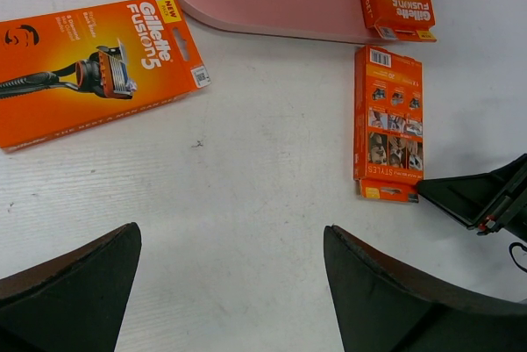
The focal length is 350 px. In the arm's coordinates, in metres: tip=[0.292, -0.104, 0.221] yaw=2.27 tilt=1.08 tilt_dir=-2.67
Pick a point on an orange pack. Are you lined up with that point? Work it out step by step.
Orange pack: at (50, 76)
Going straight down, the gripper lands at: (157, 235)
Gap right in the image ≈ -0.102 m
Gap up in the image ≈ 0.133 m
Image right, in the arm's axes = (cos(yaw), sin(yaw)) = (cos(2.27), sin(2.27)) = (-0.644, 0.765)
Image up, in the arm's axes = (-sin(yaw), cos(yaw)) = (-0.765, -0.644)
Move = gap right × image right + gap up × image up = -0.102 × (-0.644, 0.765) + 0.133 × (-0.765, -0.644) = (-0.036, -0.164) m
Goal = tip + move = (0.292, -0.104) + (-0.036, -0.164) = (0.256, -0.268) m
Distance to move = √((-0.036)² + (-0.164)²) = 0.168 m
Lined up (within 0.02 m)? 0.168 ≥ 0.02, so no
